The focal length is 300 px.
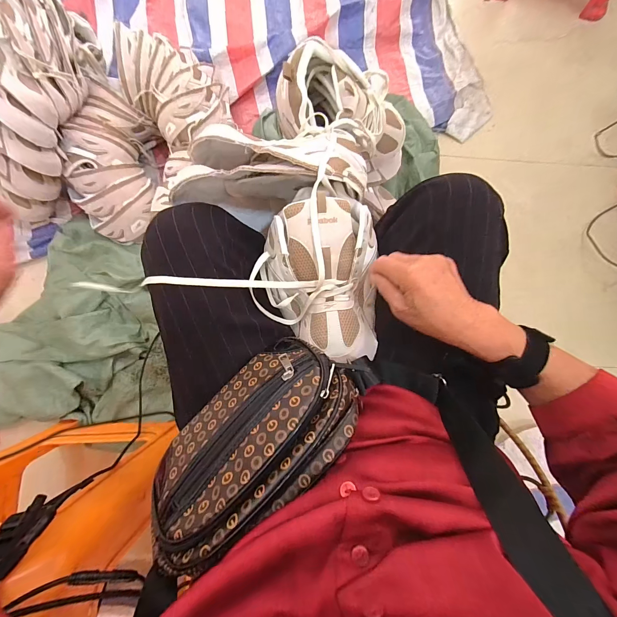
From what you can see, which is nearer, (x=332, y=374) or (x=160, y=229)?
(x=332, y=374)

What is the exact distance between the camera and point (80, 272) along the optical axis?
0.742 metres

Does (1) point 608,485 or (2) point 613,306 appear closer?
(1) point 608,485

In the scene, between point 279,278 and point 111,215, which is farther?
point 111,215

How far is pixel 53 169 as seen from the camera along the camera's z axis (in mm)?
626

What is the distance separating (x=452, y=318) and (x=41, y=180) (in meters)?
0.849

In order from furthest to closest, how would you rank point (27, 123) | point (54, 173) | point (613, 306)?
point (613, 306)
point (54, 173)
point (27, 123)

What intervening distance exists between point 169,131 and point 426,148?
672mm

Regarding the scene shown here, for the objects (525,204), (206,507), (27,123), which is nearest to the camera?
(206,507)

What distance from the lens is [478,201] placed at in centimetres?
34.5

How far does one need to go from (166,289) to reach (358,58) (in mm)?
1017

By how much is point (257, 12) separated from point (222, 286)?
1.052 metres

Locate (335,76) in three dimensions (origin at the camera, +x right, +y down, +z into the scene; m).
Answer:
(0.040, -0.343, 0.439)

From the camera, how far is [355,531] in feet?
0.657

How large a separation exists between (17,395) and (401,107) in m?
1.235

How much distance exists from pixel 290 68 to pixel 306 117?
0.203ft

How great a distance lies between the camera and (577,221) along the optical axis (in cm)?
89.6

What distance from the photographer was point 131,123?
0.716 m

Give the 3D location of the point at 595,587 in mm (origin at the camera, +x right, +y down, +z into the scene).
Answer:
(152, 148, 157)

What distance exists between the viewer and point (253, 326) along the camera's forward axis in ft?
1.229

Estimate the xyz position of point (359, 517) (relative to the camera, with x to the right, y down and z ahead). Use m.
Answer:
(0.034, 0.140, 0.198)

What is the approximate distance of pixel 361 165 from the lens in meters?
0.430

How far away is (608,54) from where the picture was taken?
0.966m
